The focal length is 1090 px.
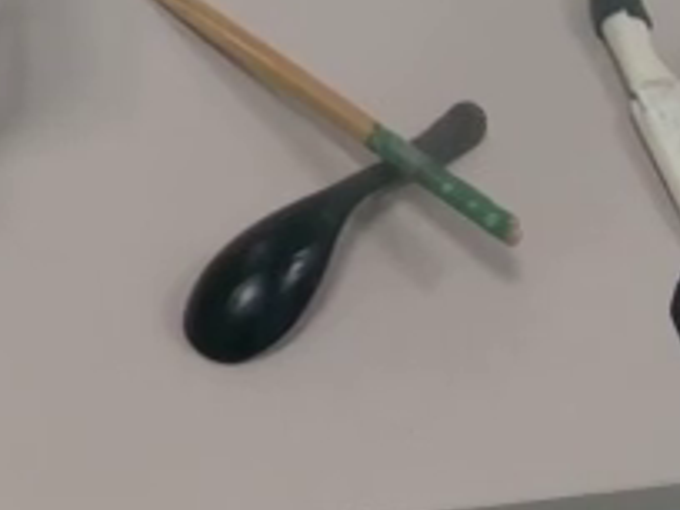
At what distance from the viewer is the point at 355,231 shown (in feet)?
1.35

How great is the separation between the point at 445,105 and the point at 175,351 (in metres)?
0.18

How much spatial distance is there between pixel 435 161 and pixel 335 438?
0.453ft

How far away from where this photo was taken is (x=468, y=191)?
40.0 centimetres

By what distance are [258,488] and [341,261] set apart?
10.3 centimetres

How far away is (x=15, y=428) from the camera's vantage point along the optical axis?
1.076 feet

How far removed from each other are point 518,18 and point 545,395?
0.739 ft

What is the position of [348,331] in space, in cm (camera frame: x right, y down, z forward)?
(0.1, 2.7, 37.5)

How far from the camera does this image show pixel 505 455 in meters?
0.35

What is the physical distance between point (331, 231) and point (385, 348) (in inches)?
1.71

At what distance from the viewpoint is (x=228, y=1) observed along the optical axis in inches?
20.10

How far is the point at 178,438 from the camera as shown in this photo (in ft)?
1.09

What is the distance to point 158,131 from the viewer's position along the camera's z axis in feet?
1.43

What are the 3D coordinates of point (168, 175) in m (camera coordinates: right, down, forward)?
(-0.068, -0.030, 0.419)

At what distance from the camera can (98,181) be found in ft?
1.35

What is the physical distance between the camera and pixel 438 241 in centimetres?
41.2

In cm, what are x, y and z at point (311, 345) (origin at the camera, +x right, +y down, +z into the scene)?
(-1.1, 3.1, 36.8)

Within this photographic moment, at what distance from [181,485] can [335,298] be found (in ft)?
0.31
